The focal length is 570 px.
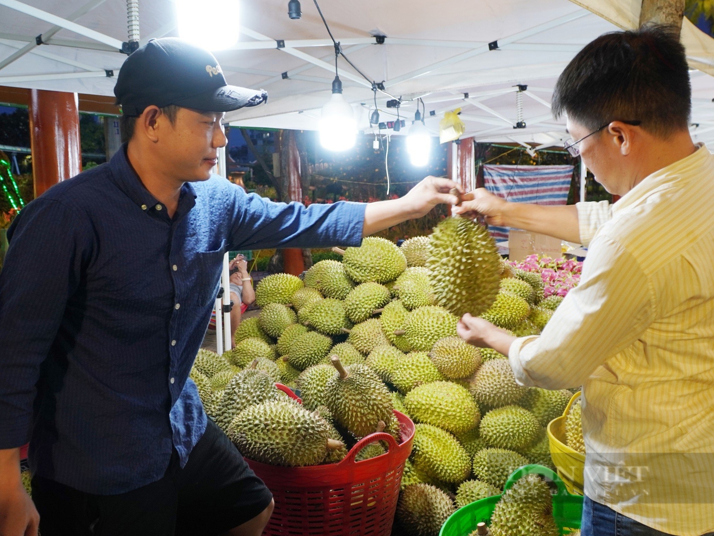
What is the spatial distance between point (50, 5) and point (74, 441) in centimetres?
306

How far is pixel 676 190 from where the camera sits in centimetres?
115

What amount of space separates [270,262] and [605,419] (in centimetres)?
1061

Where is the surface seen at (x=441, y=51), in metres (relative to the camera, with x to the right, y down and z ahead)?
(0.62, -1.58, 4.11)

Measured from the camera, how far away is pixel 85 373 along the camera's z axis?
143 centimetres

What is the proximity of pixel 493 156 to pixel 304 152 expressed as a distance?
16.8 feet

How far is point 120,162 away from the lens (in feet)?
4.90

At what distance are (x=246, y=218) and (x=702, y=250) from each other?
130cm

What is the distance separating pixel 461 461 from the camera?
8.78 feet

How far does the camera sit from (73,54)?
4193mm

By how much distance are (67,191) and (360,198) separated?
13.0 m

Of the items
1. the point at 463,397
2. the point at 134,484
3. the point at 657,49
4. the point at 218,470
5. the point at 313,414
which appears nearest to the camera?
the point at 657,49

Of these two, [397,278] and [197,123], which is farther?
[397,278]

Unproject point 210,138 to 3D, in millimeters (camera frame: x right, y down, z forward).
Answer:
(-388, -344, 1525)

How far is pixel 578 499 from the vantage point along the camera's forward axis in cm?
209

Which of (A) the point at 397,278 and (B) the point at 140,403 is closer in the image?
(B) the point at 140,403

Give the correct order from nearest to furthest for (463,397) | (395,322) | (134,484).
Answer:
1. (134,484)
2. (463,397)
3. (395,322)

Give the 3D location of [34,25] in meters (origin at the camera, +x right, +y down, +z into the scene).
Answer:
(-2.06, -1.55, 3.72)

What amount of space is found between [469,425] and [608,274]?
181cm

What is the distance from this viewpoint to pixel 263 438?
7.05ft

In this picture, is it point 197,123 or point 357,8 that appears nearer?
point 197,123

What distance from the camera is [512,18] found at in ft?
11.6

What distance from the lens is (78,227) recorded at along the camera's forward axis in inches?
53.5
